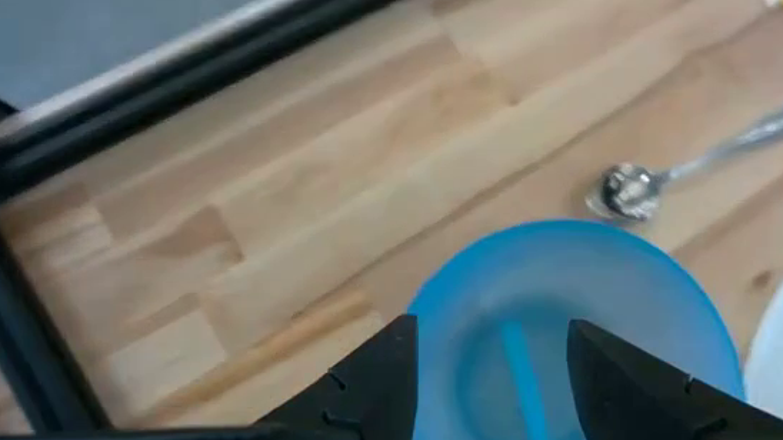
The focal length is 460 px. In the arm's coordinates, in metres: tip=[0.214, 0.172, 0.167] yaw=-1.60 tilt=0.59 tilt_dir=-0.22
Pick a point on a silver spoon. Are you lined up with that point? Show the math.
Silver spoon: pixel (622, 197)
Where the gripper would land: (442, 352)
Offset right in the image ≈ 0.111 m
Offset up in the image ≈ 0.093 m
Image right, in the arm's axes = (cos(yaw), sin(yaw)) = (cos(-1.60), sin(-1.60)) = (-0.029, -1.000)
Image up, in the arm's axes = (-sin(yaw), cos(yaw)) = (1.000, -0.029)
Move = offset right × image right + offset up × image up = 0.111 × (-0.029, -1.000) + 0.093 × (1.000, -0.029) = (0.090, -0.114) m
Goal = tip + move = (0.214, 0.172) + (0.090, -0.114) = (0.304, 0.058) m
Distance to move = √(0.090² + (-0.114)²) = 0.145 m
Lined up (within 0.02 m)? 0.145 ≥ 0.02, so no
